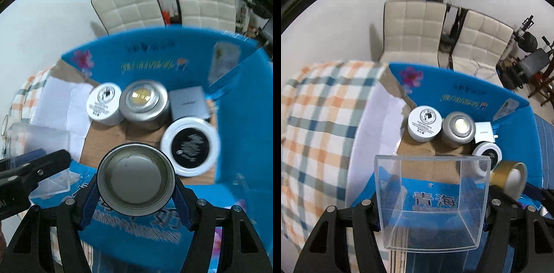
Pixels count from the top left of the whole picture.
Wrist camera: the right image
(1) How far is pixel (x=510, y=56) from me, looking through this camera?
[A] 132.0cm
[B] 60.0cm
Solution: [A]
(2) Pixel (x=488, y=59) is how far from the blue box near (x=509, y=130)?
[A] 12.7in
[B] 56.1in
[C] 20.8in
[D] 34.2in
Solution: [D]
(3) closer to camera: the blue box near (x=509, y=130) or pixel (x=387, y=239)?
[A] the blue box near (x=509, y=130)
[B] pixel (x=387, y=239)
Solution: [B]
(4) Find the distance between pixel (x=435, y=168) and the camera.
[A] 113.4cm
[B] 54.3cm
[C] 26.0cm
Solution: [C]
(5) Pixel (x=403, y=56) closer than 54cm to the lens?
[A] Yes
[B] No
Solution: [B]
